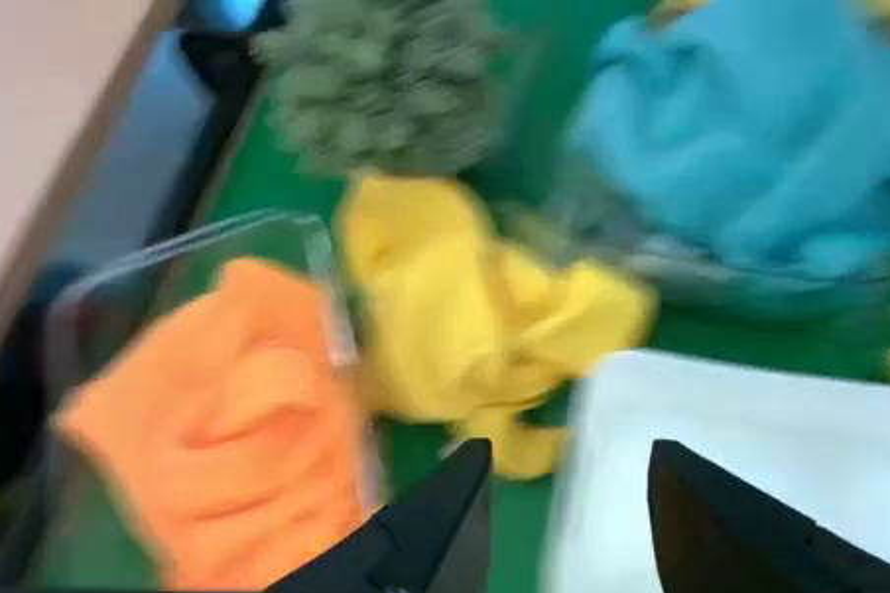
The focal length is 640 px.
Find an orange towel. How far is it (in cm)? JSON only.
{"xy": [223, 438], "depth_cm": 30.1}
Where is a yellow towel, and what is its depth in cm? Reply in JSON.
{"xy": [469, 316], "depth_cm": 36.0}
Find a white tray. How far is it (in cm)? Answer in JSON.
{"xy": [824, 493], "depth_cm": 34.8}
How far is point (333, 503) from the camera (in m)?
0.31
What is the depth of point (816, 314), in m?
0.38
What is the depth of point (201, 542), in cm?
28.4
